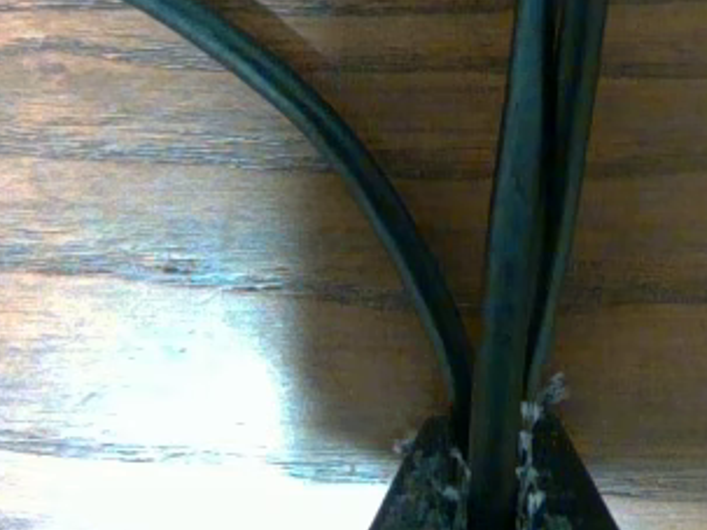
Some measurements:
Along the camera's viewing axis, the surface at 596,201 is 3.4 inches out.
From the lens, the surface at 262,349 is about 3.9 inches away.
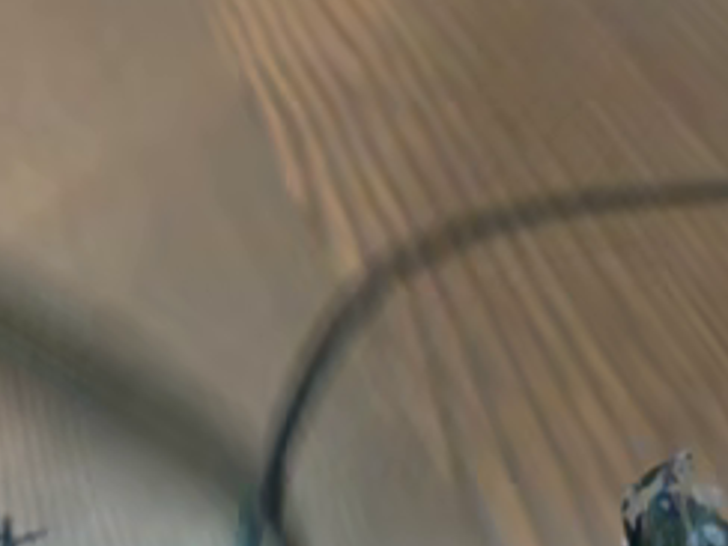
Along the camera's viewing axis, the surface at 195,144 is 17.7 inches out.
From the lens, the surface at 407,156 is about 15.9 inches away.
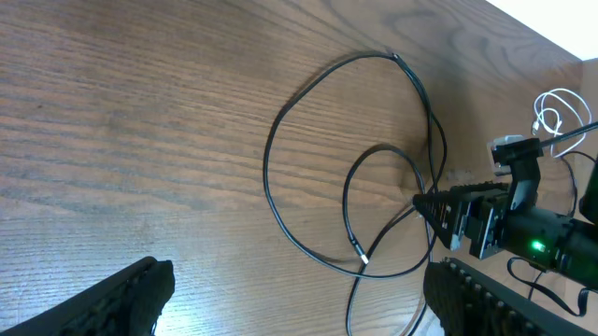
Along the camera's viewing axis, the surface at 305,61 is 13.3 inches out.
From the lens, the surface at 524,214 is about 12.2 inches away.
